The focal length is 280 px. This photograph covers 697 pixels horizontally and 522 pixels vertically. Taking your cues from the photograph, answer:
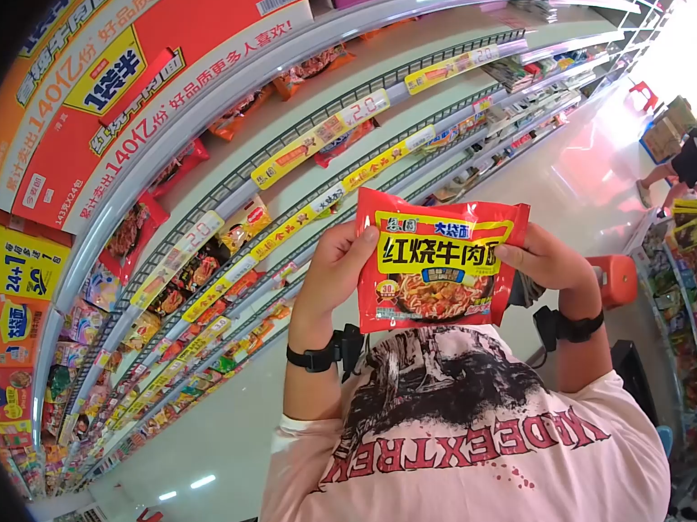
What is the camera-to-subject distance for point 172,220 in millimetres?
482

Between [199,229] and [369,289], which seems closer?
[369,289]

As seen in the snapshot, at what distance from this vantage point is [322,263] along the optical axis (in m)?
0.31

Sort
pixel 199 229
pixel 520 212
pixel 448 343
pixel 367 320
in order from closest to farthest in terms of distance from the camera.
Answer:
pixel 520 212 < pixel 367 320 < pixel 448 343 < pixel 199 229

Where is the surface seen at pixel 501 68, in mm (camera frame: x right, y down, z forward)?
(527, -723, 723)

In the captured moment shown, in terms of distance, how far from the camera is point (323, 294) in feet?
1.03

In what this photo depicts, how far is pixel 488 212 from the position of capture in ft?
0.88

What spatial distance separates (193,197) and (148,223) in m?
0.11

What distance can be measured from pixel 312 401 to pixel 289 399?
0.124 ft

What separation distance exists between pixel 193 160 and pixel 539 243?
590 millimetres

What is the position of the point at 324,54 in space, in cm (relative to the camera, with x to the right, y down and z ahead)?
(-6.0, -40.3, 43.4)

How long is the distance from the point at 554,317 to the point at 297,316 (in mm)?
352

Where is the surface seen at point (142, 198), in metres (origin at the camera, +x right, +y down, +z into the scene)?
(-0.431, -0.133, 0.451)

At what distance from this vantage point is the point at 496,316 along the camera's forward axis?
1.057 ft

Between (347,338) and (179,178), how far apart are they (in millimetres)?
448

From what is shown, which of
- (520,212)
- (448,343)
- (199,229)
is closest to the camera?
(520,212)

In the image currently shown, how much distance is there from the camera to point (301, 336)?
33.8 centimetres

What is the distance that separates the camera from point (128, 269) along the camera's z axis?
18.21 inches

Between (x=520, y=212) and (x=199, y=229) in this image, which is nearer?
(x=520, y=212)

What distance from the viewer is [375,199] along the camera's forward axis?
0.918ft

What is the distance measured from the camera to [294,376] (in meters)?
0.36

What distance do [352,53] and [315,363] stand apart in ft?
1.99

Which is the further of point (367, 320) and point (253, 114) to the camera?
point (253, 114)
